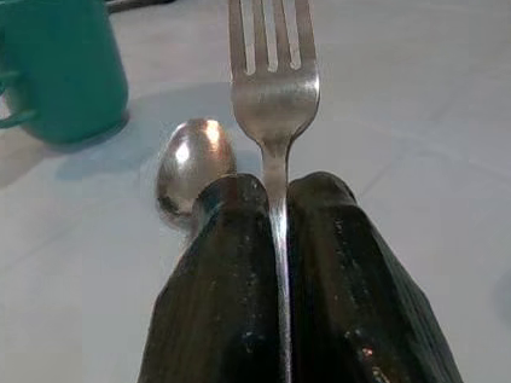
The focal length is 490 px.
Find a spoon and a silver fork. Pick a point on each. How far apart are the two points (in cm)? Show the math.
Spoon: at (184, 163), depth ≈ 21.7 cm
Silver fork: at (273, 100), depth ≈ 11.8 cm
Gap across the image ≈ 3.5 cm
Depth gap = 21.7 - 11.8 = 9.9 cm
Distance = √(gap across the image² + depth gap²) = √(3.5² + 9.9²) = 10.5 cm
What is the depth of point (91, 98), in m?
0.286
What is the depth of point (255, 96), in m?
0.120
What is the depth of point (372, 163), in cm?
22.4
